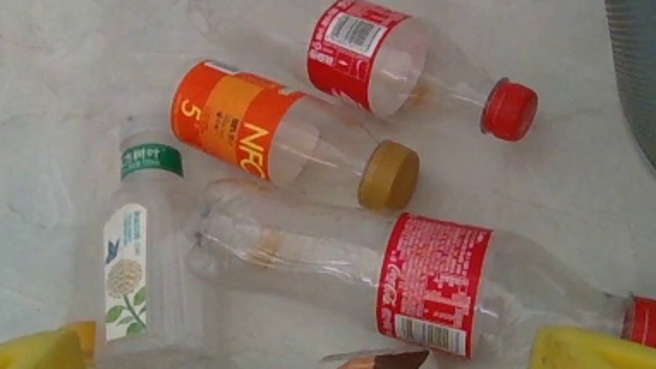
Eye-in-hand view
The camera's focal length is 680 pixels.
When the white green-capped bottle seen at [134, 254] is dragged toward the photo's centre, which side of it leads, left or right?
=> Right
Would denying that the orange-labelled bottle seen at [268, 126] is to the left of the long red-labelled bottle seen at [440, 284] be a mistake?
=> Yes
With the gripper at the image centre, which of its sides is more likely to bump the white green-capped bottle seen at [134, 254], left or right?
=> Left
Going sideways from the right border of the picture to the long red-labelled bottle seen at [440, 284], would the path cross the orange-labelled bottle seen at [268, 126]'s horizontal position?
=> No
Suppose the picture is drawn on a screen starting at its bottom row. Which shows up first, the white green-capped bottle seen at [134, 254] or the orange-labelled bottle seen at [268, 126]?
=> The white green-capped bottle
